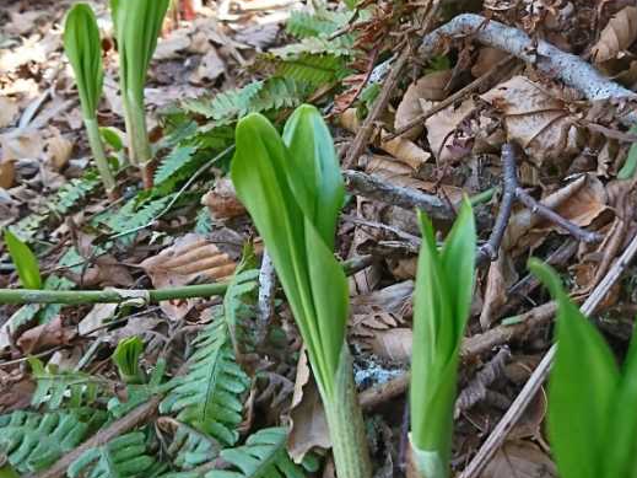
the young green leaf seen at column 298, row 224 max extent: 84 mm
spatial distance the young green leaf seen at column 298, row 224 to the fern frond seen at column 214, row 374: 146 mm
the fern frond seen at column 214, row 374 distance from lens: 519 mm
